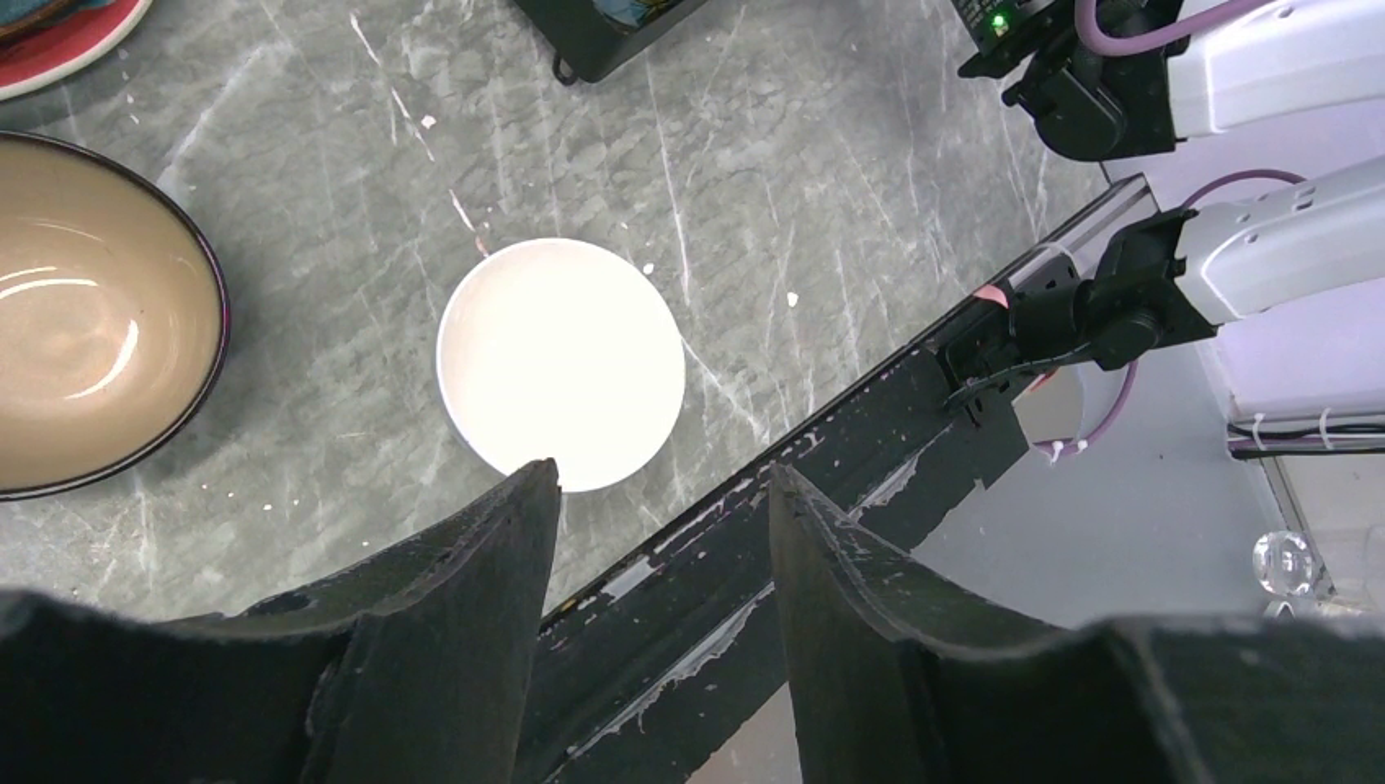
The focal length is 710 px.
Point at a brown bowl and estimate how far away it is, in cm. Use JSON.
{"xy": [113, 286], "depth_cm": 28.5}
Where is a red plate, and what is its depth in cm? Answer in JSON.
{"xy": [64, 48], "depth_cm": 27.5}
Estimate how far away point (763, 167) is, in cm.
47.7
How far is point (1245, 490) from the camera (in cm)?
74.3
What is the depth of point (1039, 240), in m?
0.62
